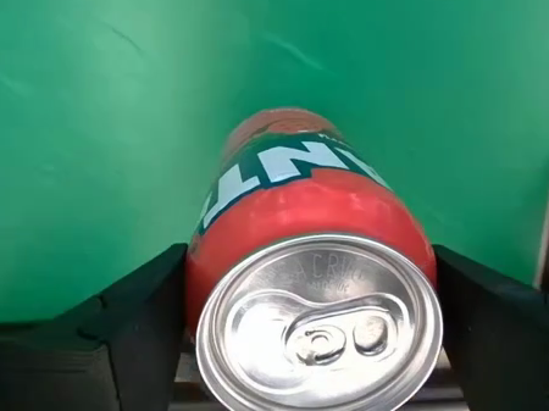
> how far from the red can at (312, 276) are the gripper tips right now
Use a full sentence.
The red can at (312, 276) is located 2.6 cm from the end effector's fingertips.
